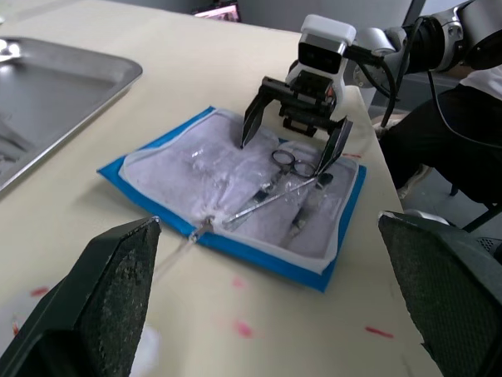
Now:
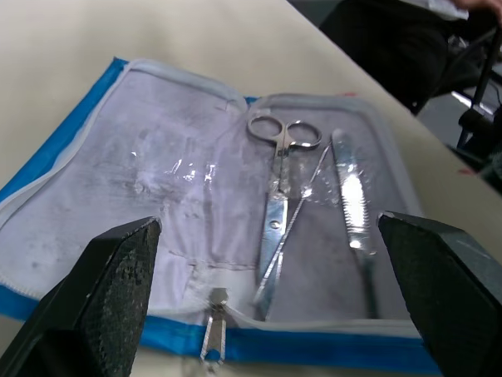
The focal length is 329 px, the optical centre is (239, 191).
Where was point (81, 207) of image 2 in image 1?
[164, 166]
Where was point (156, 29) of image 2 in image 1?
[247, 91]
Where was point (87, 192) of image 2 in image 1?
[169, 161]
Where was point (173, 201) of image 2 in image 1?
[208, 176]
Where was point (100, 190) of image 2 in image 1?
[175, 162]
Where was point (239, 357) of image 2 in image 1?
[208, 243]
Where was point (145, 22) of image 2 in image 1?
[241, 85]
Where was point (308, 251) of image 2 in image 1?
[267, 218]
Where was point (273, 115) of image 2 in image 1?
[293, 153]
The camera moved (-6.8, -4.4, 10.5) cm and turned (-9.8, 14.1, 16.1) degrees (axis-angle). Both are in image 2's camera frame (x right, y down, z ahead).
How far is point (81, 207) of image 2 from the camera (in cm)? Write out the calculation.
In image 1: (164, 166)
Lens distortion: small
With the camera's turn undone = (164, 166) rotated by (9.8, -14.1, -16.1) degrees = (57, 140)
Parallax in y = 140 − 207 = -67 px
Pixels from centre = 140 − 191 = -51 px
Depth = (focal length × move down − pixels from centre × move ahead) / parallax = (329 × (-4.4) − (-51) × 10.5) / (-67) = (-1447.6 − (-535.5)) / (-67) = -912.1 / (-67) = 13.6 cm
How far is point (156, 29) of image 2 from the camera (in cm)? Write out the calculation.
In image 1: (247, 91)
Lens distortion: small
With the camera's turn undone = (247, 91) rotated by (9.8, -14.1, -16.1) degrees = (123, 35)
Parallax in x = 123 − 156 = -33 px
Pixels from centre = 123 − 239 = -116 px
Depth = (focal length × move right − pixels from centre × move ahead) / parallax = (329 × (-6.8) − (-116) × 10.5) / (-33) = (-2237.2 − (-1218)) / (-33) = -1019.2 / (-33) = 30.9 cm
